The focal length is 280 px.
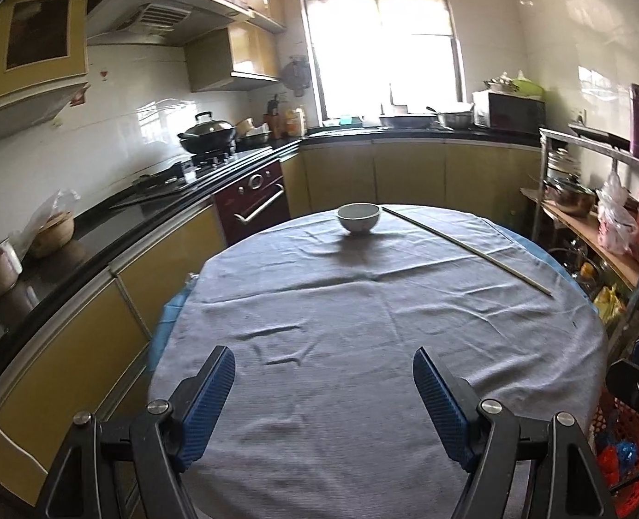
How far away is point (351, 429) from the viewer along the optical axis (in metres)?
0.277

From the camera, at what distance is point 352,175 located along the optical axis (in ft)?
5.394

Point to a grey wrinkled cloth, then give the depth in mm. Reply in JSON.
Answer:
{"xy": [369, 328], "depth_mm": 420}

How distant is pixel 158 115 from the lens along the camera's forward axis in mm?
1160

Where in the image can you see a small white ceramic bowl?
(358,218)

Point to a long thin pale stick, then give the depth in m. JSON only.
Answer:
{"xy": [466, 247], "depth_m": 0.585}

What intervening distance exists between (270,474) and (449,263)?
1.622 feet

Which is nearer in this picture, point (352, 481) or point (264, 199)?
point (352, 481)

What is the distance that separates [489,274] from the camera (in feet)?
1.592

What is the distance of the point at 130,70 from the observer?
0.905 m

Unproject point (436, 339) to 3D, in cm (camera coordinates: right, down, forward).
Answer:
(17.0, 11.4, 37.5)

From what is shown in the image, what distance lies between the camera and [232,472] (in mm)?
236

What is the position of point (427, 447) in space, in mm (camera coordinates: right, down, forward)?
(116, 199, 239)

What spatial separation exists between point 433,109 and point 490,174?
0.599 metres

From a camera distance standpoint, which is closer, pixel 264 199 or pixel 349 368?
pixel 349 368

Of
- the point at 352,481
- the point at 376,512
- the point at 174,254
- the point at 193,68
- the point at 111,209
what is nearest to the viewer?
the point at 376,512

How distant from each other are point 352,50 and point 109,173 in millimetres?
1873

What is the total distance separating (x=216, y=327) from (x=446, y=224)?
60.9 centimetres

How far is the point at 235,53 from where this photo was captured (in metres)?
1.262

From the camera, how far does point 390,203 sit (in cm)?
165.2
